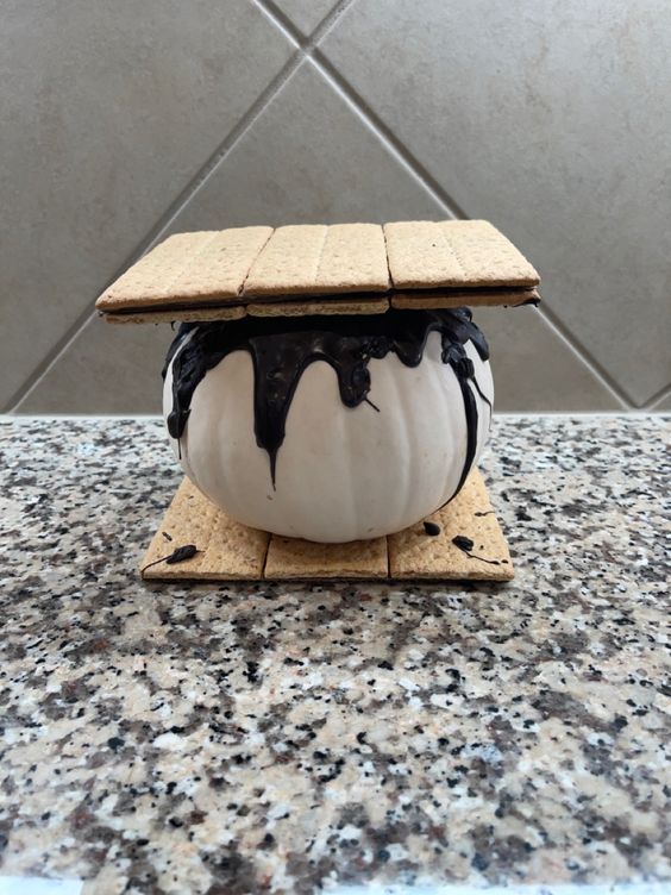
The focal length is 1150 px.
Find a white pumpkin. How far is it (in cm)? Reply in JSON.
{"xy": [334, 446], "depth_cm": 55.0}
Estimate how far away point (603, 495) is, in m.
0.693
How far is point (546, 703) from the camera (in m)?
0.518
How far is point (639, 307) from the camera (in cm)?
80.3
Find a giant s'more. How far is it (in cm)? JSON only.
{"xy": [326, 367], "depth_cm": 54.7}
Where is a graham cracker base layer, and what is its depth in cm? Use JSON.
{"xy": [330, 559], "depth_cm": 60.7}
